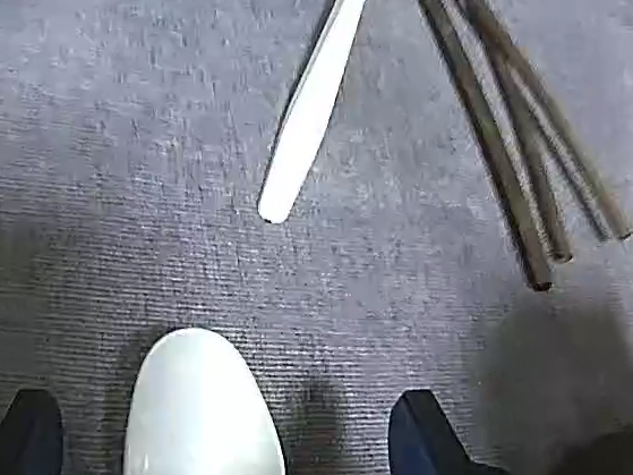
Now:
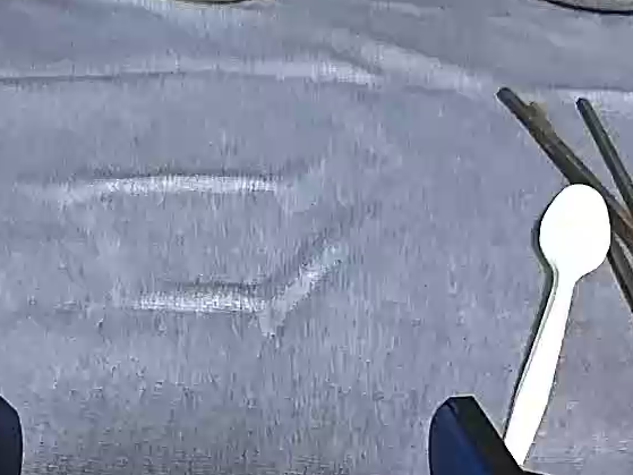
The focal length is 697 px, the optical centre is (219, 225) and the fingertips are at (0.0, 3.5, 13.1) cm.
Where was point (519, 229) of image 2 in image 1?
out of view
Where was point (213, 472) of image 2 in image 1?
out of view
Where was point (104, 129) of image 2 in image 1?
out of view
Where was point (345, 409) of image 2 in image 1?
[58, 123]
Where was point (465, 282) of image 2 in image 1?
out of view
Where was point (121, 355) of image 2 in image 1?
out of view
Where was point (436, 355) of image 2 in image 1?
[182, 60]
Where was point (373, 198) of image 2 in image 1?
out of view
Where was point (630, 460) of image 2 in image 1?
[431, 217]
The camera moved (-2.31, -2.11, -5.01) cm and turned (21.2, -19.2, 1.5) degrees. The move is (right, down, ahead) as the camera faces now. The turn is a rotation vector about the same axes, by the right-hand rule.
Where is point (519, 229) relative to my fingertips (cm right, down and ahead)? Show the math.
Same point in image 1: out of view, so can't triangulate
Depth by eye ≈ 28.3 cm
Right of the camera ≈ 13.1 cm
Down from the camera ≈ 0.2 cm
Offset = (right, down, depth) - fingertips = (13.1, 0.2, 28.3) - (0.0, 3.5, 13.1) = (13.1, -3.3, 15.2) cm
Between the fingers? no
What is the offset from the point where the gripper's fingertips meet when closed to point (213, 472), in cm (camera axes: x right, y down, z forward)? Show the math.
Same point in image 1: out of view, so can't triangulate
Depth by eye ≈ 20.2 cm
Right of the camera ≈ -0.2 cm
Down from the camera ≈ 7.5 cm
Offset = (right, down, depth) - fingertips = (-0.2, 7.5, 20.2) - (0.0, 3.5, 13.1) = (-0.2, 4.0, 7.1) cm
Between the fingers? no
